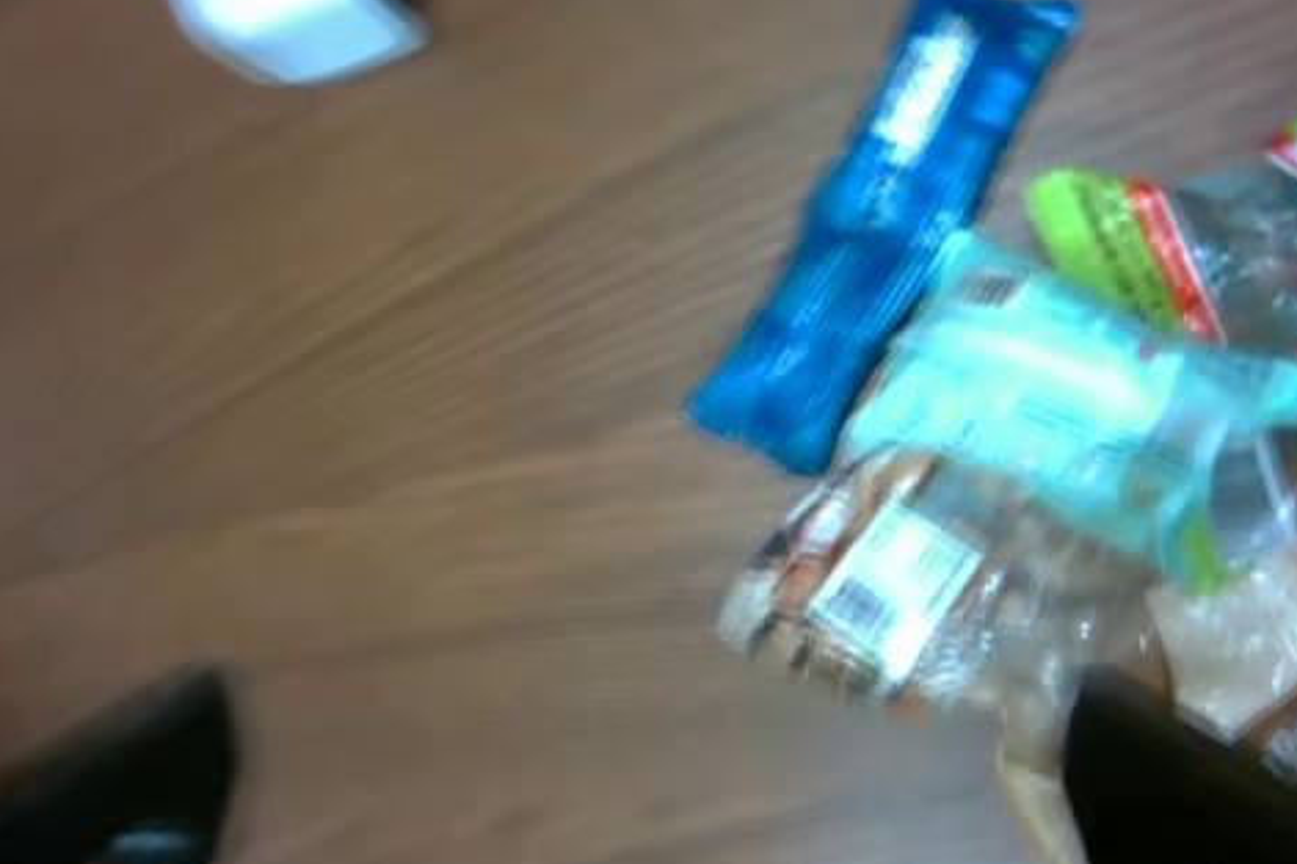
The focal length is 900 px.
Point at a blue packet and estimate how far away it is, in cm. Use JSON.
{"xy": [975, 45], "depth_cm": 31.0}
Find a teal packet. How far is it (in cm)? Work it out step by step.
Location: (1030, 385)
Opposite edges: (1058, 512), (1133, 319)
Apparent span = √((1133 - 1058)² + (512 - 319)²) = 207 px
True span ≈ 6.3 cm
Depth = focal length × true span / apparent span = 900 × 6.3 / 207 = 27.4 cm
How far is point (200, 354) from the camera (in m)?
0.503
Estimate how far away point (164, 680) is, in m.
0.513
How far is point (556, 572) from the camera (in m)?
0.410
